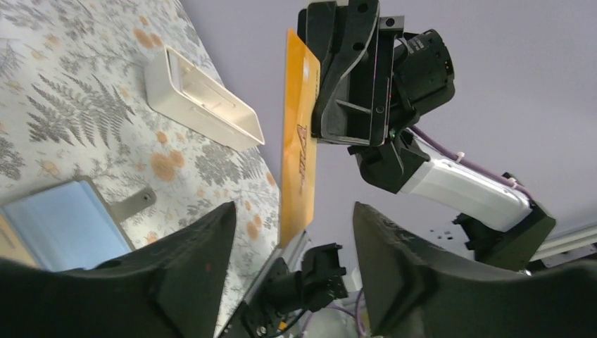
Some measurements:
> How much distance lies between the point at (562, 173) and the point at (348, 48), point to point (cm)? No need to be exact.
74 cm.
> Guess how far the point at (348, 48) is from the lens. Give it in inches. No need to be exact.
8 in.
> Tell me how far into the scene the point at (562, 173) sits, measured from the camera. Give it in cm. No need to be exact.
67 cm.
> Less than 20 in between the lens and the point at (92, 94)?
Yes.
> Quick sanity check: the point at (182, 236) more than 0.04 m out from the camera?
Yes.
